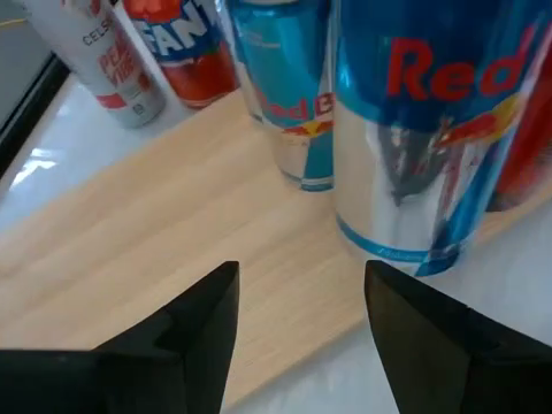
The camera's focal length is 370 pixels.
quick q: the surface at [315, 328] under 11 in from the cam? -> yes
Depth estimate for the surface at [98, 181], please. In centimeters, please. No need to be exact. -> It's 27 cm away.
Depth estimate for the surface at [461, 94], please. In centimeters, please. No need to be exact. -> The camera is 10 cm from the surface at [461, 94].
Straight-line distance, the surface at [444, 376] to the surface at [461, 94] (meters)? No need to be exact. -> Straight line: 0.07 m.
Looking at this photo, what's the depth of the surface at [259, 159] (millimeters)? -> The depth is 253 mm.
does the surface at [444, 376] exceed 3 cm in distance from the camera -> yes
